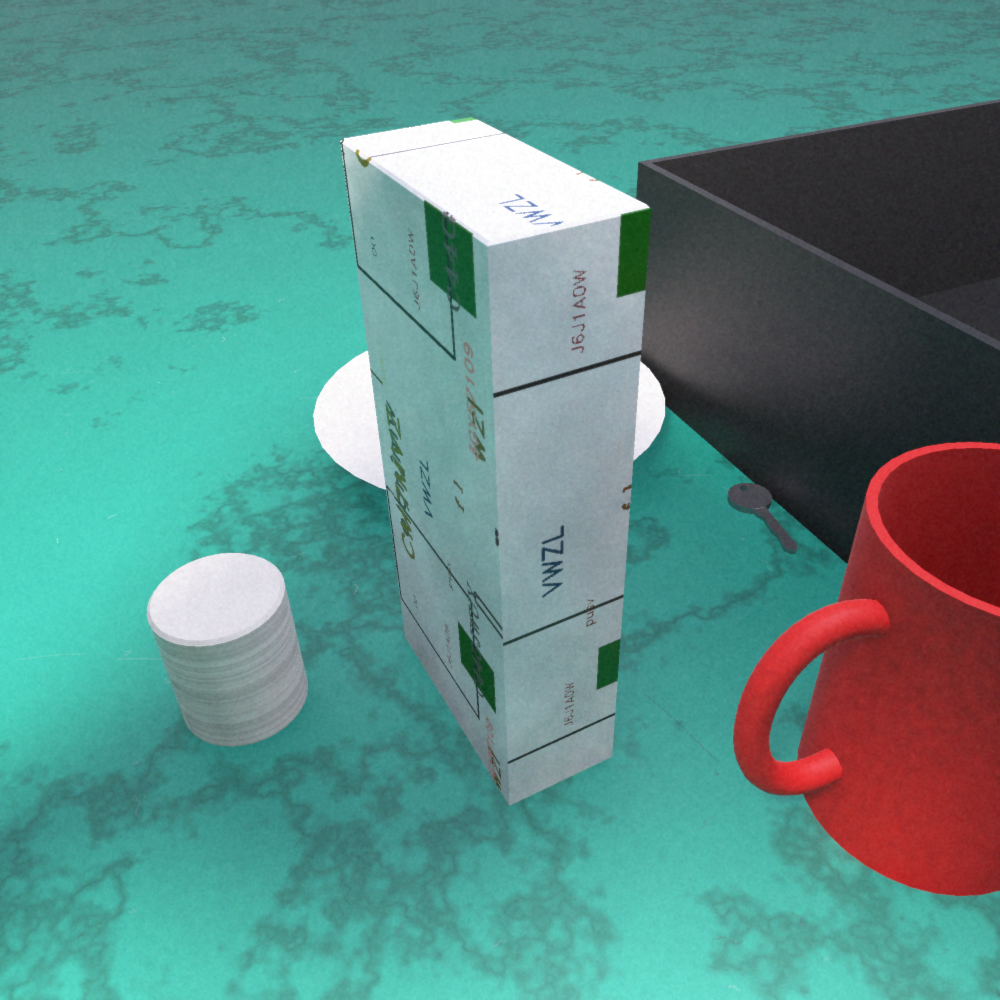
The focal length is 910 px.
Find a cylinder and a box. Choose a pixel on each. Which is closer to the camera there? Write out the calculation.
Cylinder: pixel (229, 647), depth ≈ 29.4 cm
Box: pixel (504, 427), depth ≈ 21.2 cm
Comparison: 21.2 < 29.4
Closer: box
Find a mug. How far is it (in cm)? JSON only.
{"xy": [901, 681], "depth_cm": 23.8}
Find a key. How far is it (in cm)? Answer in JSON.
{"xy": [759, 507], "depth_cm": 41.9}
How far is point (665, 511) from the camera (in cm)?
42.4
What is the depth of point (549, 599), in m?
0.25
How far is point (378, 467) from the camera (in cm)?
43.6
